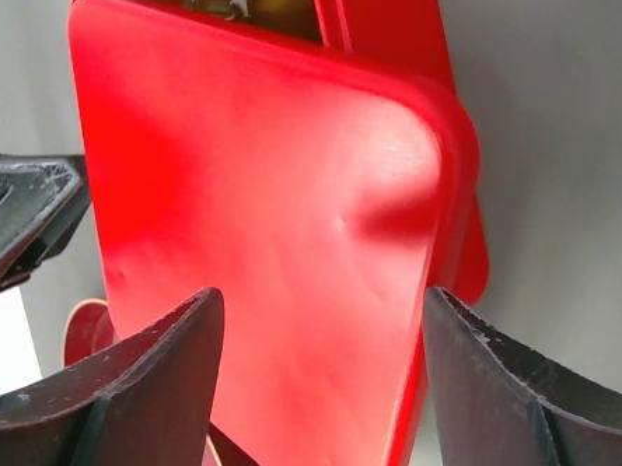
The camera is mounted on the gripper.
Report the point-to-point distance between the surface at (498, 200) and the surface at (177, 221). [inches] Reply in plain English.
The distance from the surface at (498, 200) to the surface at (177, 221) is 5.0 inches.
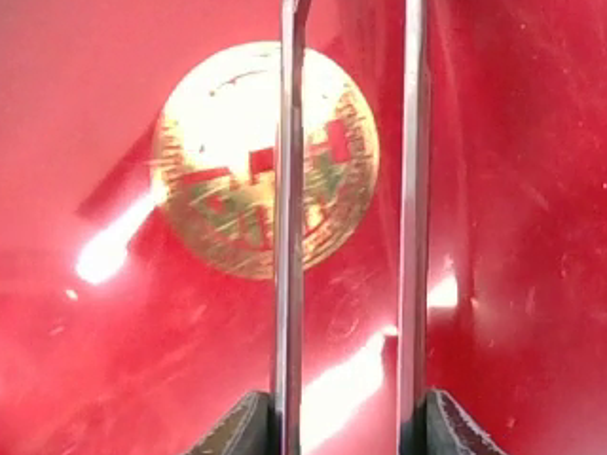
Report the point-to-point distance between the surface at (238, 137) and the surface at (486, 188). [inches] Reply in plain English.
The distance from the surface at (238, 137) to the surface at (486, 188) is 3.0 inches.
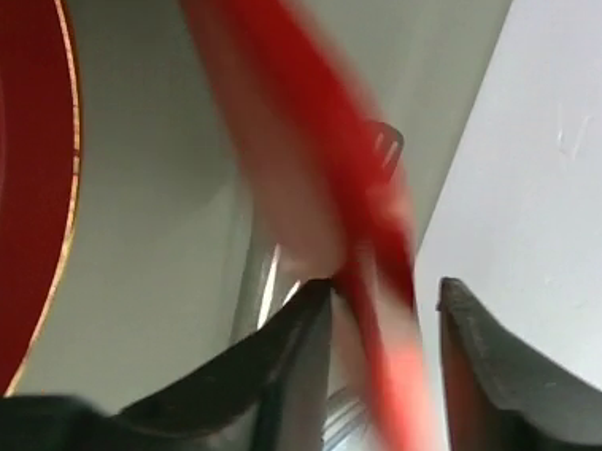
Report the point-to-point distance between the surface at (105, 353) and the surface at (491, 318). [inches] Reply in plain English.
The distance from the surface at (105, 353) to the surface at (491, 318) is 9.9 inches.
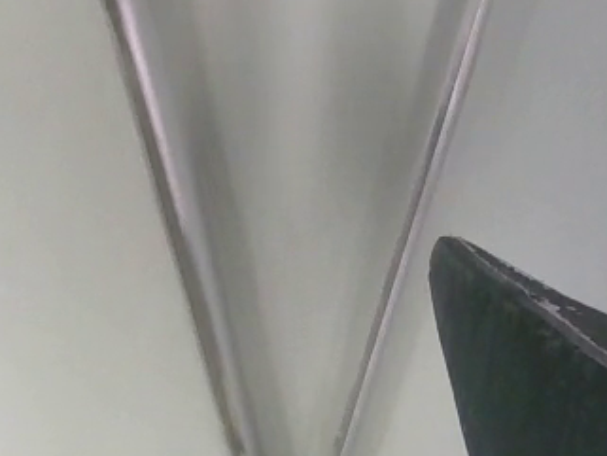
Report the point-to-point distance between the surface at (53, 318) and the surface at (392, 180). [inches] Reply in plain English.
The distance from the surface at (53, 318) to the surface at (392, 180) is 5.3 inches.
